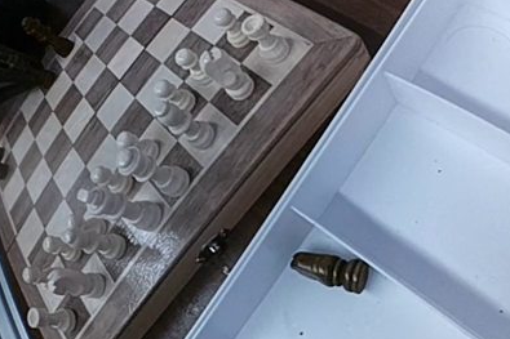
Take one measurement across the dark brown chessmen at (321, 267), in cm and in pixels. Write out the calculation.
True span ≈ 3.9 cm
Opposite edges: (291, 260), (367, 279)
Apparent span = √((367 − 291)² + (279 − 260)²) = 78 px
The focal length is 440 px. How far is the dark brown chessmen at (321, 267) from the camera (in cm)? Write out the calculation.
Depth = focal length × true span / apparent span = 440 × 3.9 / 78 = 22.0 cm
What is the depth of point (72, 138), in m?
0.311
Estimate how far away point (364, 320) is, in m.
0.209
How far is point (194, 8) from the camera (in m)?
0.284
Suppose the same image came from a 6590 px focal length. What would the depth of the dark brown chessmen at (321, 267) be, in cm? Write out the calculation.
Depth = focal length × true span / apparent span = 6590 × 3.9 / 78 = 329.5 cm
